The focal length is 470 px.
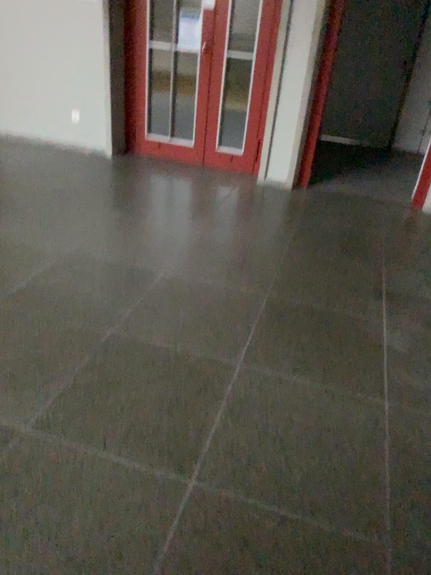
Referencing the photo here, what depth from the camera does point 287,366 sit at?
2260 millimetres

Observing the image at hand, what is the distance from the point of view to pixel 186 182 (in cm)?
445

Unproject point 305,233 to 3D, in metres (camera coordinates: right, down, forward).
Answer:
(0.69, -0.36, 3.62)

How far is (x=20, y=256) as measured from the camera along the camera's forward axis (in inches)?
115

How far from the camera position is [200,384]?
6.89 feet

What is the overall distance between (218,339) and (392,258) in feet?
5.46

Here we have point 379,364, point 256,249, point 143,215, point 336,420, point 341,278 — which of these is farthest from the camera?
point 143,215

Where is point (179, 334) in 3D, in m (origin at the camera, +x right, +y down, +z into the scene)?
(-0.18, 0.27, 2.39)

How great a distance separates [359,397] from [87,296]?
1.50m

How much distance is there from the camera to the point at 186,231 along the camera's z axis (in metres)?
3.45

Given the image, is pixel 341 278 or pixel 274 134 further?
pixel 274 134

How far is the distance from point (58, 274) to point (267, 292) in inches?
48.7

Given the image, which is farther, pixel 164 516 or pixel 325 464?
pixel 325 464

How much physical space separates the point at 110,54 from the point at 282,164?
1.99 metres

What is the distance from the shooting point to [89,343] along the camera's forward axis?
2.26 m

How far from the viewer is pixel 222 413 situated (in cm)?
196

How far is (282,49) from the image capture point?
4.17 metres

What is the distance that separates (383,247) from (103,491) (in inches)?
107

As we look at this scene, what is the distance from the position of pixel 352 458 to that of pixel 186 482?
646mm

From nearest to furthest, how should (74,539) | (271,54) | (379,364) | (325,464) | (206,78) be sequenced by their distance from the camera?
(74,539) < (325,464) < (379,364) < (271,54) < (206,78)

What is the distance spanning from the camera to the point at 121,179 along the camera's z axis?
431cm

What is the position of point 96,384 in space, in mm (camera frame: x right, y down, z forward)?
(-507, 441, 2031)

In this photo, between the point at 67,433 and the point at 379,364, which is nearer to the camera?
the point at 67,433
